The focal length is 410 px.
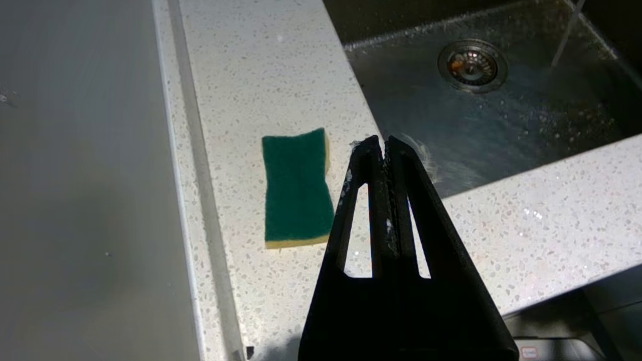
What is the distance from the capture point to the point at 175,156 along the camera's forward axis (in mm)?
319

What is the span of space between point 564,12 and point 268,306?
77.0 centimetres

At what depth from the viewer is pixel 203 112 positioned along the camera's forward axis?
1.289ft

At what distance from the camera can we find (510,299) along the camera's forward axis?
29.5 cm

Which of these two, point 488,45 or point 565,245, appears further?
point 488,45

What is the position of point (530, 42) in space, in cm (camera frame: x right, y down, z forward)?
(37.8, -25.0, 69.9)

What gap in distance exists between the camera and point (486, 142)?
613 millimetres

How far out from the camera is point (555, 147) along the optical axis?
1.981 ft

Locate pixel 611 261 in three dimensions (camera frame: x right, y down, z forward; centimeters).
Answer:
(22.7, 6.4, 30.2)

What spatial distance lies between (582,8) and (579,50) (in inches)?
3.79

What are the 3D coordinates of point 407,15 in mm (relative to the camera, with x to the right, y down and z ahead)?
(150, -285, 686)

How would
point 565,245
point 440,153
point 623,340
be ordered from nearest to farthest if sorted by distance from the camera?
point 565,245 → point 440,153 → point 623,340

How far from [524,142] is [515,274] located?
374mm

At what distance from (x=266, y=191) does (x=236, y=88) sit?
0.392 ft

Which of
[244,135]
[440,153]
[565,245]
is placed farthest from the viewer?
[440,153]

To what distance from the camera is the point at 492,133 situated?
62.0 cm

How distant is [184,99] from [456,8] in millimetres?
551

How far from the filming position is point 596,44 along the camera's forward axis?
0.69 meters

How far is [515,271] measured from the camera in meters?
0.30

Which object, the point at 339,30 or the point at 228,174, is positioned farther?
the point at 339,30

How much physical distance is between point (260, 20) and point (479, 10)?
472mm

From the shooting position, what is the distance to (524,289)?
297mm

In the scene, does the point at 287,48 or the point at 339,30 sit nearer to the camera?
the point at 287,48
